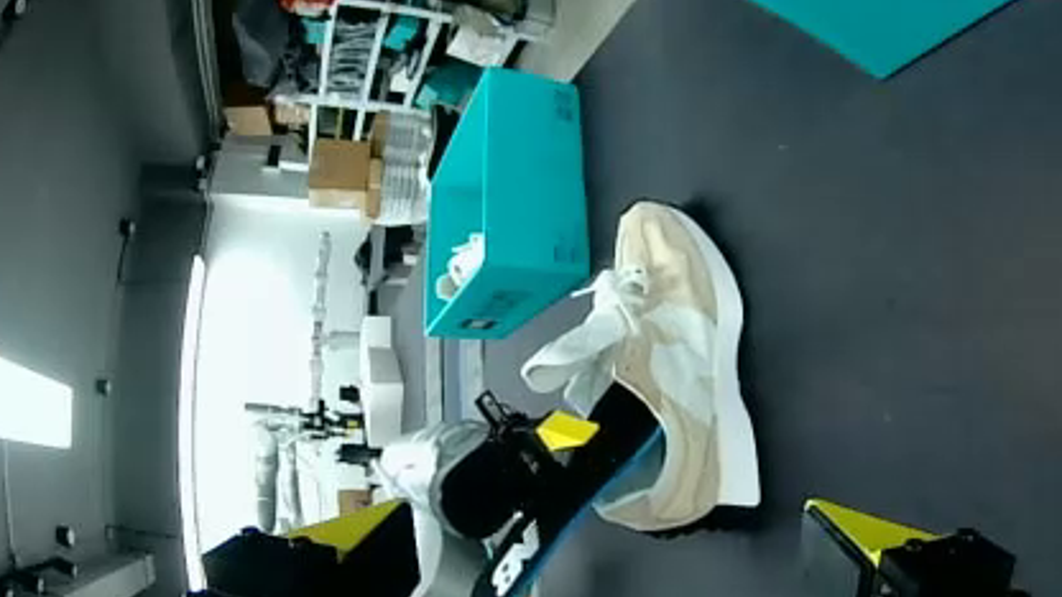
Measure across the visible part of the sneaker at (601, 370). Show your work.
Real span: about 16.5 cm
Endpoints: (524, 378), (735, 358)
Span in the image = sqrt((735 - 524)^2 + (378 - 358)^2) = 212 px
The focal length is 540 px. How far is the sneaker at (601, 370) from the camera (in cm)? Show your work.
Distance = focal length * real span / span in the image = 540 * 16.5 / 212 = 42.0 cm
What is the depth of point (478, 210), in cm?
100.6
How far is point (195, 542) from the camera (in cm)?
344.4
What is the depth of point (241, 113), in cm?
379.3
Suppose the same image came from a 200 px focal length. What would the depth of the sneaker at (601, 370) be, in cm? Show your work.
Distance = focal length * real span / span in the image = 200 * 16.5 / 212 = 15.6 cm
